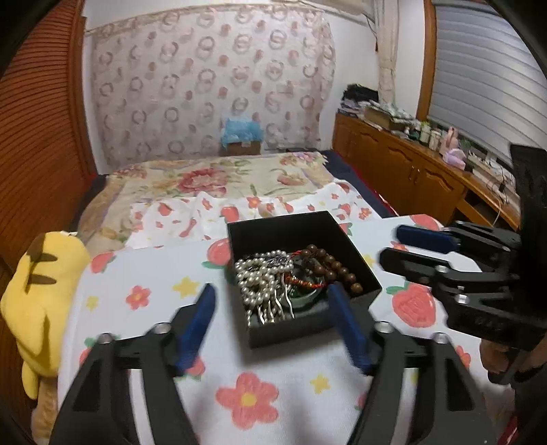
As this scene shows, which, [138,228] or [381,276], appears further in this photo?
[138,228]

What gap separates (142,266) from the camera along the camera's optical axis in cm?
24.7

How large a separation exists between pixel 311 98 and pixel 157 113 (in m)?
1.45

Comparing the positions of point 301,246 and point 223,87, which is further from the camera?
point 223,87

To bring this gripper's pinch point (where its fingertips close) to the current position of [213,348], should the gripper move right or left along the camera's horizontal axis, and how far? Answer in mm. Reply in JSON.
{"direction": "left", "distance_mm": 59}

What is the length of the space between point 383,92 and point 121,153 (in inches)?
102.35

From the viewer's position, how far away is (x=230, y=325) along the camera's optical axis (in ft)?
0.66

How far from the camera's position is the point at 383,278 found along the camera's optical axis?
25.3 cm

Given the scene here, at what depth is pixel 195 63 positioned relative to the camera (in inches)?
50.26

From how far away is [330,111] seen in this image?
1891mm

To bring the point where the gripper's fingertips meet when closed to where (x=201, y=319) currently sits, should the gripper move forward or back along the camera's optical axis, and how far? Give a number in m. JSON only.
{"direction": "back", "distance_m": 0.044}

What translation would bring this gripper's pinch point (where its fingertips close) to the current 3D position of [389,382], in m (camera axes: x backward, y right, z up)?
(0.086, 0.036, -0.010)

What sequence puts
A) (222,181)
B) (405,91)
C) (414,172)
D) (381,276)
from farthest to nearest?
(405,91) > (414,172) > (222,181) > (381,276)

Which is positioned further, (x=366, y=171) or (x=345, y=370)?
(x=366, y=171)

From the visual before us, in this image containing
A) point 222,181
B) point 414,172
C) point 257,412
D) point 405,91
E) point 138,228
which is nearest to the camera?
point 257,412

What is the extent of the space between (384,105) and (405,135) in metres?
0.32

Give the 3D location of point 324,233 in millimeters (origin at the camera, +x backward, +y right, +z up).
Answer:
(-267, 66, -1)

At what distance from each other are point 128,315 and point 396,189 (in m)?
1.68

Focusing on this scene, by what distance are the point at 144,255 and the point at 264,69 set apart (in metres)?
1.93

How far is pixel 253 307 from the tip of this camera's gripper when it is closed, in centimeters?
8.9

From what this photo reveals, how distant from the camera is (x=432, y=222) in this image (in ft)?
1.19

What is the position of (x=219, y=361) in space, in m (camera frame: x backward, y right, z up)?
(-0.170, -0.051, -0.123)

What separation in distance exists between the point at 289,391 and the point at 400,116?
5.892 ft

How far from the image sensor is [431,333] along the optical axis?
18.4 centimetres

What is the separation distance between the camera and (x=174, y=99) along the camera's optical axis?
1.43 m

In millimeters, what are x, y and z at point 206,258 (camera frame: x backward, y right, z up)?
(-268, -89, -34)

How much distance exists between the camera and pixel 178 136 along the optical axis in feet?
5.46
